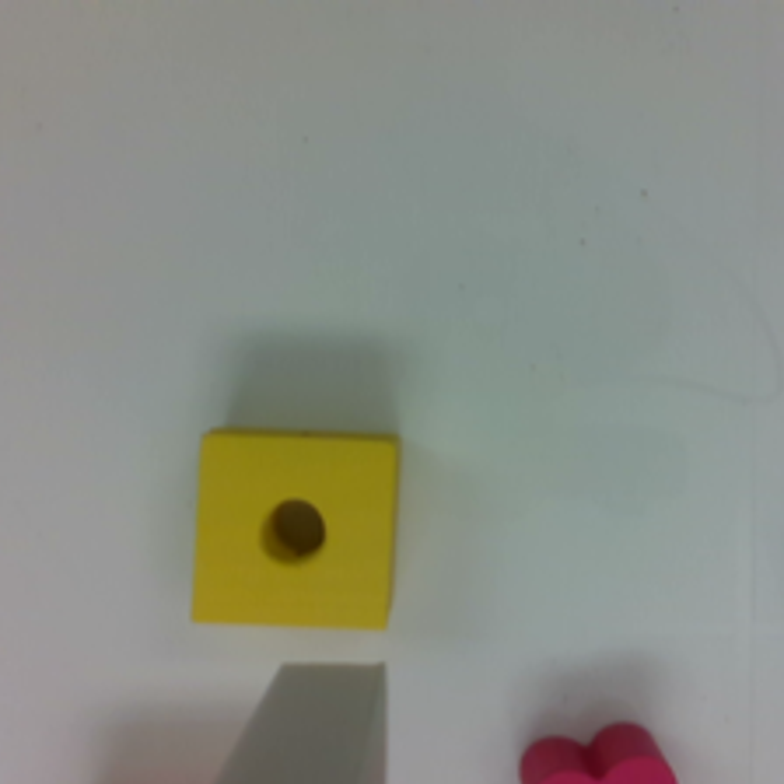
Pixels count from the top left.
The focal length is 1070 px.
In reality, the yellow block is 50 mm wide.
The distance from the camera to the yellow block is 296 mm.
